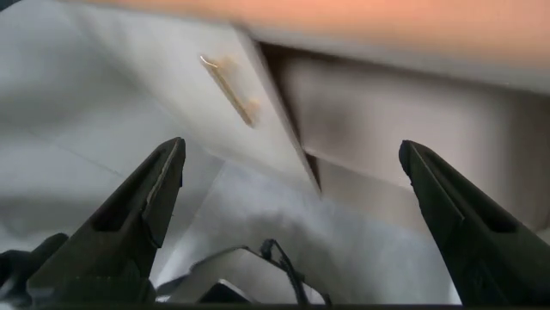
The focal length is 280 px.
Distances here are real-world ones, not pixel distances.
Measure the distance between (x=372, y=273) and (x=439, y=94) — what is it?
0.52 metres

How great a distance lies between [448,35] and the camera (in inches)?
7.40

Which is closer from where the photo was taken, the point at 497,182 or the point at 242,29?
the point at 242,29

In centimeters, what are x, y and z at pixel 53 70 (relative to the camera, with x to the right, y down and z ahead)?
(-40.5, -15.3, 50.9)

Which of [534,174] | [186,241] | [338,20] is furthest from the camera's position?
[186,241]

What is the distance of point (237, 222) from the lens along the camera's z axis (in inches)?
38.89

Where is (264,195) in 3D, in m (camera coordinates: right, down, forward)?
(-0.035, 0.148, 0.982)

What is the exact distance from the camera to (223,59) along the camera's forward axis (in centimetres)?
33.3

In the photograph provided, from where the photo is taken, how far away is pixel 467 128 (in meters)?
0.51

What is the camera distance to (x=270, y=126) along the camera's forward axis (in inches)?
18.14

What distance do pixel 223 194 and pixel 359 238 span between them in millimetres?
501

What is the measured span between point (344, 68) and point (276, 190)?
1.600 feet

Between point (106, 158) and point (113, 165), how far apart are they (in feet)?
0.10

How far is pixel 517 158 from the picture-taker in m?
0.47

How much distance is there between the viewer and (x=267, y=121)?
44.8 centimetres

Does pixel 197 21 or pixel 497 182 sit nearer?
pixel 197 21

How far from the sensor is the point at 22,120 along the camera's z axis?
0.51 metres

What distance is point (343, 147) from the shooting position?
0.57m

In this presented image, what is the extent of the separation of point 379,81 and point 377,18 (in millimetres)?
430

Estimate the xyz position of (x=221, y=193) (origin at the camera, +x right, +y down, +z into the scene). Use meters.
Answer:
(-0.197, 0.148, 1.045)

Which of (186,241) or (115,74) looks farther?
(186,241)

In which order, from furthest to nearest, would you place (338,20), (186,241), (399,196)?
(186,241) > (399,196) > (338,20)

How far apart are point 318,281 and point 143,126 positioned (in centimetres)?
65.8
